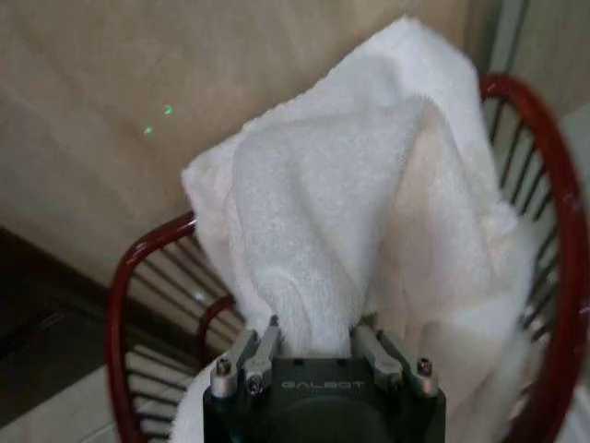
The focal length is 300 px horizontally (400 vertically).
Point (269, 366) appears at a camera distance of 5.1 inches.
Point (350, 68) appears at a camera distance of 9.8 inches.
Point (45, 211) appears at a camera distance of 11.0 inches.
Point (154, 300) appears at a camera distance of 15.9 inches.
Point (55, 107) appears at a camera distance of 9.0 inches.
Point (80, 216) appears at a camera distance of 11.6 inches.
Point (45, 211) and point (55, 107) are 3.6 inches apart.
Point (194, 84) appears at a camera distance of 9.8 inches.
